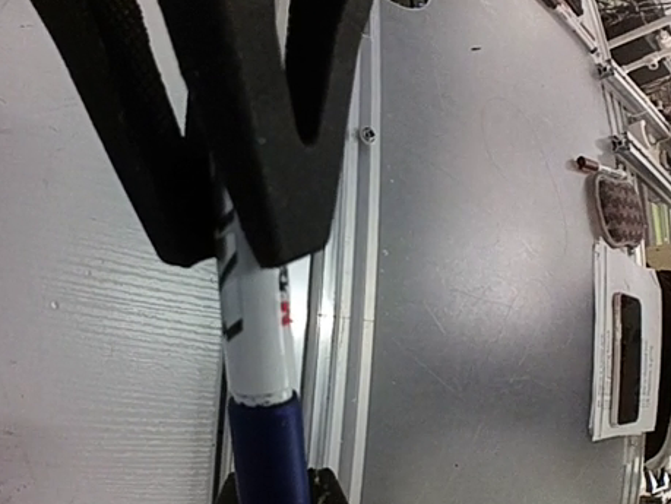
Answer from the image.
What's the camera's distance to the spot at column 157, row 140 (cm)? around 6.0 cm
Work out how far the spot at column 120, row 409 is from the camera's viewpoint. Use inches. around 8.9 in
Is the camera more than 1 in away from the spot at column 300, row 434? yep
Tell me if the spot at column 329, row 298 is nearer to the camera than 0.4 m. yep
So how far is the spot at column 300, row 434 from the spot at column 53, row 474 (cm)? around 20.1 cm
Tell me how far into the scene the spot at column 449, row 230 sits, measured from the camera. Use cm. around 36.9 cm
